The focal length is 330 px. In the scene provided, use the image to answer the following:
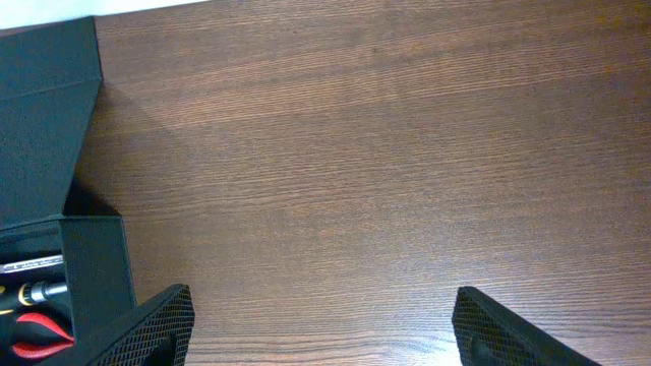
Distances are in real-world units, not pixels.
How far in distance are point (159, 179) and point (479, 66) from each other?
384 millimetres

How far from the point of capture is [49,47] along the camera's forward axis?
397 mm

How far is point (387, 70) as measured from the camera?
1.217ft

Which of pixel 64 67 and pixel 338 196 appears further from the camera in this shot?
pixel 64 67

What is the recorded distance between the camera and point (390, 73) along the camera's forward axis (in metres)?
0.371

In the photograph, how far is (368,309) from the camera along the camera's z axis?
13.93 inches

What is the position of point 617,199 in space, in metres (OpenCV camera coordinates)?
(0.314, 0.019, 0.347)

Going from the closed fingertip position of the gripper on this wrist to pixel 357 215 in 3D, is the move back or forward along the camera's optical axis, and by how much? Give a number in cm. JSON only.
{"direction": "forward", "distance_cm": 26.7}

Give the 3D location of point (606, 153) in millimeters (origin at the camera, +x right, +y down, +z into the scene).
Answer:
(306, -31, 351)

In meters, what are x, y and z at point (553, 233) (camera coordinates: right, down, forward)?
(0.246, 0.055, 0.348)

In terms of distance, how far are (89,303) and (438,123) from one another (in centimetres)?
39.7

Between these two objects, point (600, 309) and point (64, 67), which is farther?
point (64, 67)

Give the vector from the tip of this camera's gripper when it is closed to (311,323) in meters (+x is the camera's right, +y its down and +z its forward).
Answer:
(-0.011, 0.119, 0.261)

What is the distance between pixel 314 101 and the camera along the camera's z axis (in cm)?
37.3

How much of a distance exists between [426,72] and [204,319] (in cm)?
37.0

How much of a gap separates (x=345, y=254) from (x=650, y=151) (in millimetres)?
343

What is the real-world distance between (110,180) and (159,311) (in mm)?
371

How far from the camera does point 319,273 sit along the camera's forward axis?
0.359 metres

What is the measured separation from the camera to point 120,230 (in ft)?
1.216

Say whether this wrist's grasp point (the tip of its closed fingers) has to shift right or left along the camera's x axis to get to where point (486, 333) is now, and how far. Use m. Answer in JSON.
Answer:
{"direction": "right", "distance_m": 0.039}

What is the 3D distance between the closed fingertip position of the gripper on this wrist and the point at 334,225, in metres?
0.268

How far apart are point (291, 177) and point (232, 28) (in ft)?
0.621

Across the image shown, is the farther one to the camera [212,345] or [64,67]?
[64,67]

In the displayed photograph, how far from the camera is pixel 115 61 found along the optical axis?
0.392 m

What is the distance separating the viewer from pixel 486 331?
7.6 centimetres
